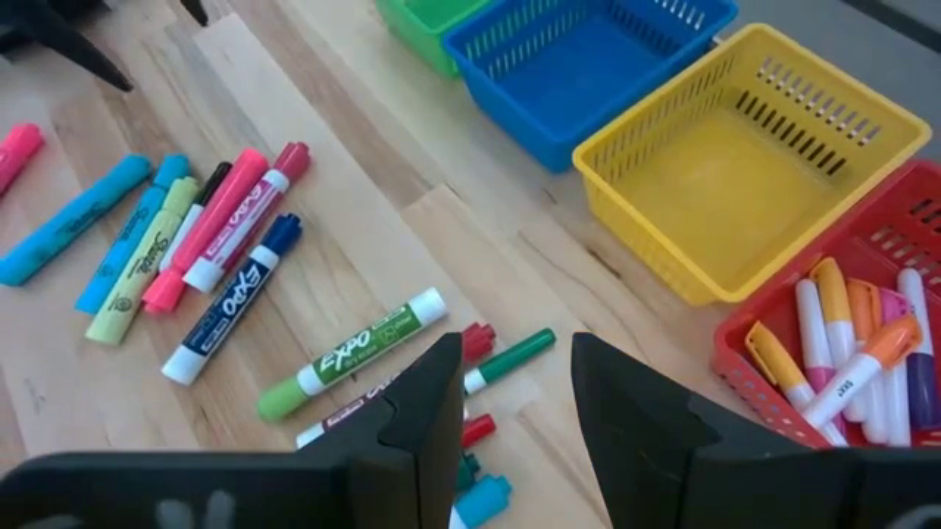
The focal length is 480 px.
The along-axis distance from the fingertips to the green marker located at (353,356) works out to 138 millimeters.
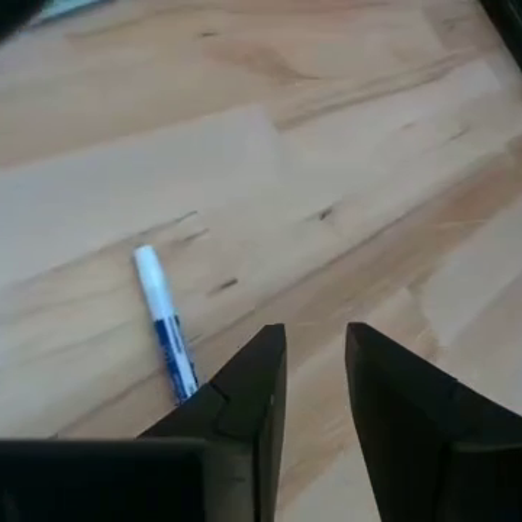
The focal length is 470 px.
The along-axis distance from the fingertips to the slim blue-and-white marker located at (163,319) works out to 76 millimeters.
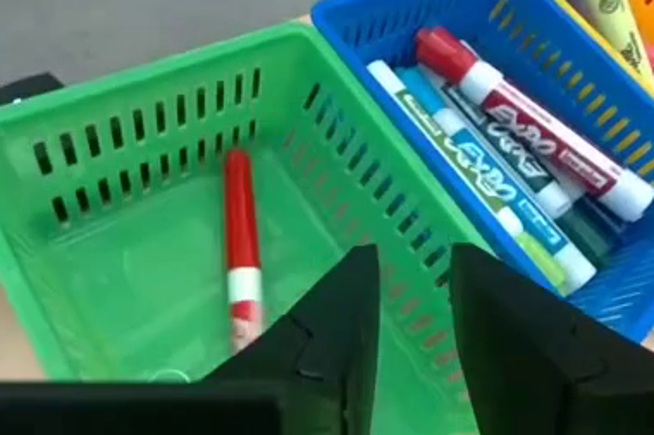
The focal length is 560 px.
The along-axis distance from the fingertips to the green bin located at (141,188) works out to 83 millimeters.
